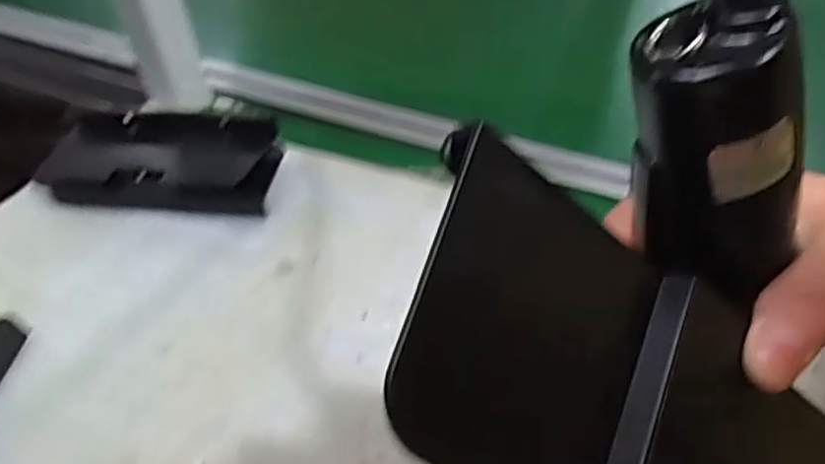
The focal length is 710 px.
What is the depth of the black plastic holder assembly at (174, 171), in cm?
54.1
